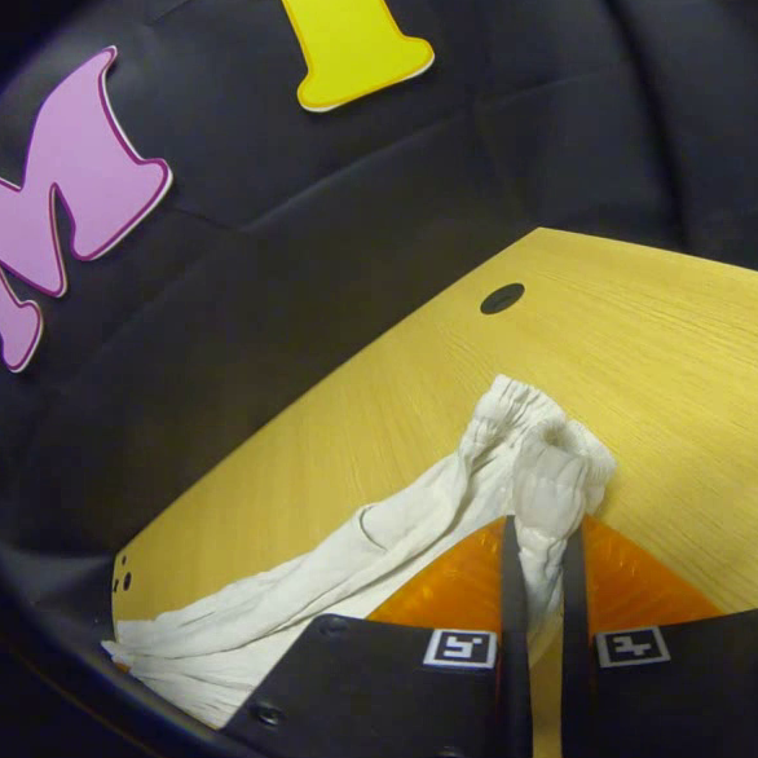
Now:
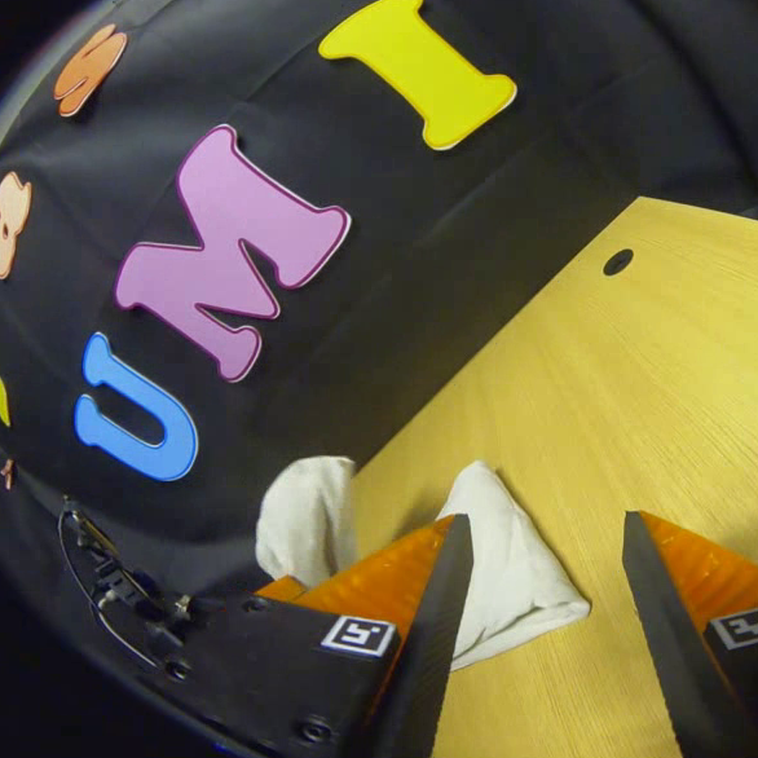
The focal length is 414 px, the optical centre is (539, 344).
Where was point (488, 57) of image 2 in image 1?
[418, 19]
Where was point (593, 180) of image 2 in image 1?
[487, 194]
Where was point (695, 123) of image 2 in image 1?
[629, 147]
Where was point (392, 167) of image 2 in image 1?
[251, 124]
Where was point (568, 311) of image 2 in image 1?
[424, 352]
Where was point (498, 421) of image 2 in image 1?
[301, 495]
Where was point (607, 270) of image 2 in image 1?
[485, 308]
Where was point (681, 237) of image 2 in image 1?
[590, 272]
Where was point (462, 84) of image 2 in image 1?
[373, 41]
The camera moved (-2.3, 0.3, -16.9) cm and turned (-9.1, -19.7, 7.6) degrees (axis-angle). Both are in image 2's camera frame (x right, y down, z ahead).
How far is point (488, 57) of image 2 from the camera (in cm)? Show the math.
In image 1: (418, 19)
Lens distortion: too large to triangulate
Estimated depth ≈ 47.9 cm
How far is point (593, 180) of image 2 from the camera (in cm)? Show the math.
In image 1: (487, 194)
Lens distortion: too large to triangulate
Estimated depth ≈ 66.1 cm
